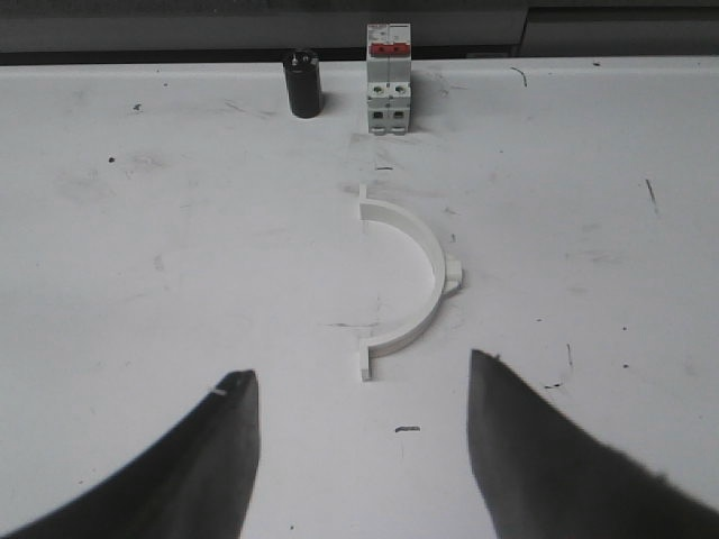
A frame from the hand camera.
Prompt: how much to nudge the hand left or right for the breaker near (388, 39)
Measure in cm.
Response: 2.0 cm right

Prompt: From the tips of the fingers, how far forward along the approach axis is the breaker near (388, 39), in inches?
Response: 14.8 in

